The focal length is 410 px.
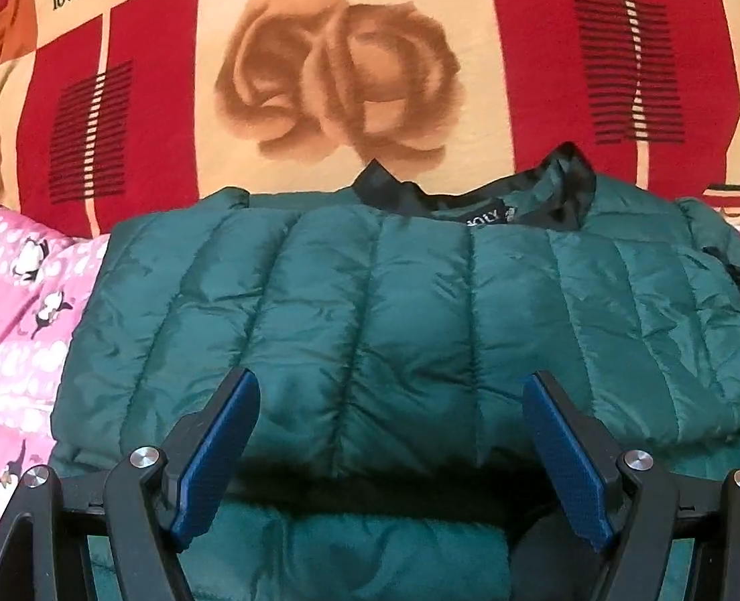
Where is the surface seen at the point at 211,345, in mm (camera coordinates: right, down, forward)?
(-70, 20, 173)

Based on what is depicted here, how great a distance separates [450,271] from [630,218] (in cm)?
16.3

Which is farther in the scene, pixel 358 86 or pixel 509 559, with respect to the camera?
pixel 358 86

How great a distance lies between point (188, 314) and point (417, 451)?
12.0 centimetres

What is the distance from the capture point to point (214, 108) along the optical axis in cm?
30.9

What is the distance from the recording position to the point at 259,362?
16.8cm

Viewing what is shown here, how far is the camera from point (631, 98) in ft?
0.882

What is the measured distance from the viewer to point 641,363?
16.3 centimetres

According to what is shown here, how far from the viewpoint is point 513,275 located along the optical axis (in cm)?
19.5

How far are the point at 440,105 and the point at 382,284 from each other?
0.179 m

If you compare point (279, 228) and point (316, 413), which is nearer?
point (316, 413)

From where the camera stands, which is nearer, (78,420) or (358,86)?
(78,420)

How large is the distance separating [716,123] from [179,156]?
0.501 metres

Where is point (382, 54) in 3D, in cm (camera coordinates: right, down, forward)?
(0.8, -19.1, 28.3)

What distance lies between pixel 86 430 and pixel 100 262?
0.635 feet

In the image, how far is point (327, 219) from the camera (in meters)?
0.230

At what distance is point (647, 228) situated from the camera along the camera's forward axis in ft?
0.805

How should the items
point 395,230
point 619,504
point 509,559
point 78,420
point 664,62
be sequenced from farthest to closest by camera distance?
point 664,62 → point 395,230 → point 78,420 → point 509,559 → point 619,504

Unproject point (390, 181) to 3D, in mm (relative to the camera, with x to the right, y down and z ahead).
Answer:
(14, -84, 284)

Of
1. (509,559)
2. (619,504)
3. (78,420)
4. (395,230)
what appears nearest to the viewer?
(619,504)

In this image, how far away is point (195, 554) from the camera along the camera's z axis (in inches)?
4.94

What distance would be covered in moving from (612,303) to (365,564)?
0.168 m

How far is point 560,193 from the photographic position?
261 mm
